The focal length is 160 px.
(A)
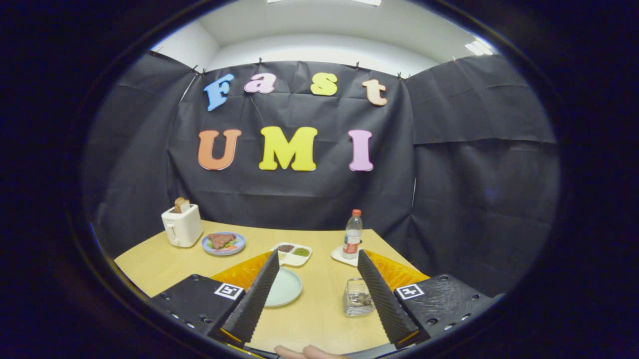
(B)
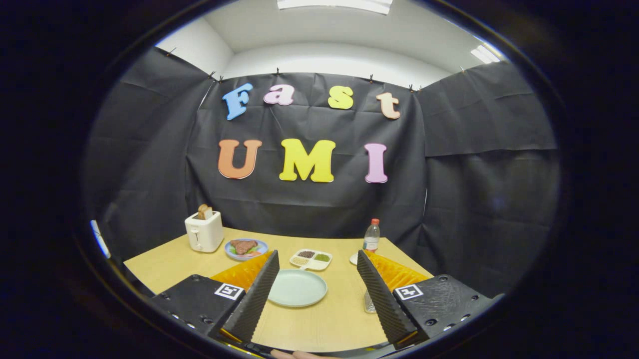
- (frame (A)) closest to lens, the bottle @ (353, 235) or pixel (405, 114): The bottle @ (353, 235)
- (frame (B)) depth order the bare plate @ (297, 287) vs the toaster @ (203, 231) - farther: The toaster
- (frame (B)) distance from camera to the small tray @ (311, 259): 23.8 inches
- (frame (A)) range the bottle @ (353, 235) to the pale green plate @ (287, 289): 12.5 inches
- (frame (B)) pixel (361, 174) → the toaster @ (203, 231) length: 38.6 inches
